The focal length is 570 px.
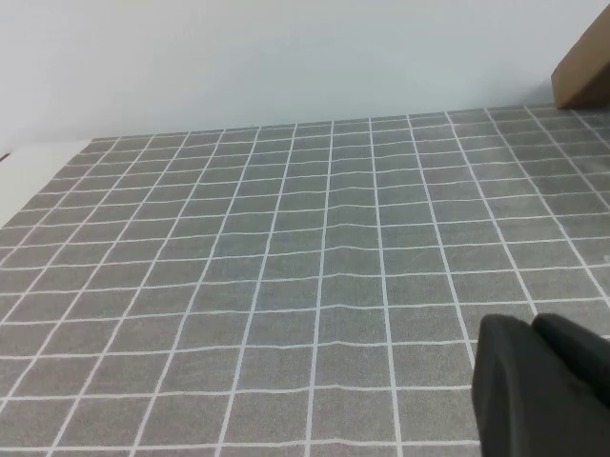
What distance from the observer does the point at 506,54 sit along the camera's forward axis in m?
0.68

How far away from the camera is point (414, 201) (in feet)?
1.74

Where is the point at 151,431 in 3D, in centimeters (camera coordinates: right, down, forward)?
(-8.4, 11.0, 32.4)

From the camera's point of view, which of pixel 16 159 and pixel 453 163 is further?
pixel 16 159

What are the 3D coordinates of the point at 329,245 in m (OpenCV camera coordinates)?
(0.023, 0.007, 0.479)

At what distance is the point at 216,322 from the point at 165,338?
0.119 ft

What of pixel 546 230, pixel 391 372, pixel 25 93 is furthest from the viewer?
pixel 25 93

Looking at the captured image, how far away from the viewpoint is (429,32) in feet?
2.20

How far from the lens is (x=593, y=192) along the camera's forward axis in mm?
504

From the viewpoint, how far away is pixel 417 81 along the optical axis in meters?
0.70

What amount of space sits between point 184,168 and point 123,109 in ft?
0.50

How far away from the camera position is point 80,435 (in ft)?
1.08

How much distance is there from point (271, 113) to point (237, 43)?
95 mm

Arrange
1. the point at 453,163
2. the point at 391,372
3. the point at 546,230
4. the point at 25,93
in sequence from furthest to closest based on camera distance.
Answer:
the point at 25,93 > the point at 453,163 > the point at 546,230 > the point at 391,372

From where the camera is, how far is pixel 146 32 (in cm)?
68.5

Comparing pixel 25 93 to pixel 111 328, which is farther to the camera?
pixel 25 93

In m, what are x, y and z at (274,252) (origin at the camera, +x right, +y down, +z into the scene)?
(-0.023, 0.014, 0.478)

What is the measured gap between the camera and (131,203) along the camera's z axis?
0.60 metres

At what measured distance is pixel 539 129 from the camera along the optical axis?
64.1 cm

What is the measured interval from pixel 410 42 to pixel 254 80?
0.624 ft

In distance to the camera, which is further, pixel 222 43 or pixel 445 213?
pixel 222 43

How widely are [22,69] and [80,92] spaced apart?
74 millimetres

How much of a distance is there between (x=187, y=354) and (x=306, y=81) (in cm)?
43.1
